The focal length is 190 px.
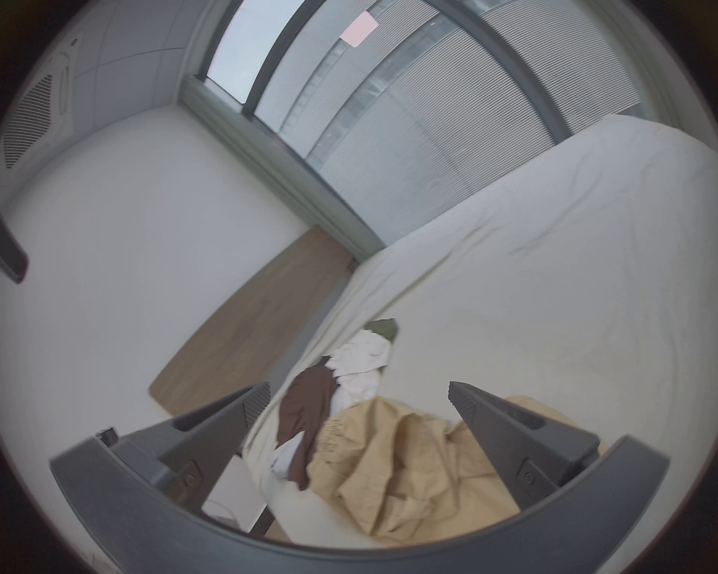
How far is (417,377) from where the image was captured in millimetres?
378

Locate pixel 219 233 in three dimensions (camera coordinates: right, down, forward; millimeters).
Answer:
(-858, -342, 1021)

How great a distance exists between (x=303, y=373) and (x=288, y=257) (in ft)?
2.569

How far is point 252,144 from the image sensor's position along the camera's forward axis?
1098 millimetres

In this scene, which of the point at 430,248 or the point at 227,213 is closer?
the point at 430,248

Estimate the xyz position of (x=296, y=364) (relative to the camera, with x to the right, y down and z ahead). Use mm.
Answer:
(-314, 389, 921)

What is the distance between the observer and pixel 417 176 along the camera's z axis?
3.556 feet

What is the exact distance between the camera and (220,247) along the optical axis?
1001 millimetres

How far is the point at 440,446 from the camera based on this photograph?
19.9 centimetres

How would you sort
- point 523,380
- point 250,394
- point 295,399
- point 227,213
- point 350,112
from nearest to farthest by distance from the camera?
point 250,394
point 523,380
point 295,399
point 350,112
point 227,213

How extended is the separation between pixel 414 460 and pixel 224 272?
3.897ft

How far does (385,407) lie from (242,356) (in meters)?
0.791

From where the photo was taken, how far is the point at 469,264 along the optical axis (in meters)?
0.515

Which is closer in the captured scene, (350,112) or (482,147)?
(482,147)

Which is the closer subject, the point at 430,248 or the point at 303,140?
the point at 430,248

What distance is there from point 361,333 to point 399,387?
0.282 metres

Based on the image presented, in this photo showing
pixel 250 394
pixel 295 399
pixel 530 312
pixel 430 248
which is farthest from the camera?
pixel 430 248

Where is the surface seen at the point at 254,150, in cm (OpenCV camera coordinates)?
(-75.9, -100.2, 112.3)

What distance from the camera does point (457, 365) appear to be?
32.8 centimetres

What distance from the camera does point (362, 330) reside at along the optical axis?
0.676 meters

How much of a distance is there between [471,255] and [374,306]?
41.1cm

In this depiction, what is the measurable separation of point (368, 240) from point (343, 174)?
0.518m

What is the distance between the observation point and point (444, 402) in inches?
11.45
